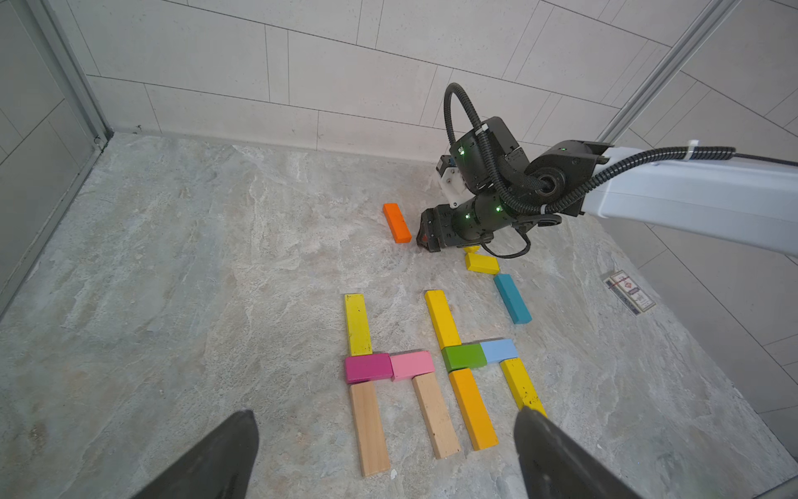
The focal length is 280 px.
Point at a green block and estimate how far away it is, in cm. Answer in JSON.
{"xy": [464, 356], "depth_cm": 39.9}
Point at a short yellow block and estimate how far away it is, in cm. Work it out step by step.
Pixel: (442, 317)
Edges: (432, 290), (451, 345)
Size in the image = sqrt((451 - 432)^2 + (345 - 290)^2) = 58 px
True size ≈ 8.5 cm
Depth = focal length * true size / size in the image = 280 * 8.5 / 58 = 41.0 cm
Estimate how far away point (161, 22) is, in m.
0.427
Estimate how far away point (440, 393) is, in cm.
36.1
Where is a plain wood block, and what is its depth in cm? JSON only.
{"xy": [375, 461], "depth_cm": 30.2}
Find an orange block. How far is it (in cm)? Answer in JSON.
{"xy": [392, 212], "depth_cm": 53.5}
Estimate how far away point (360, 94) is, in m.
0.560
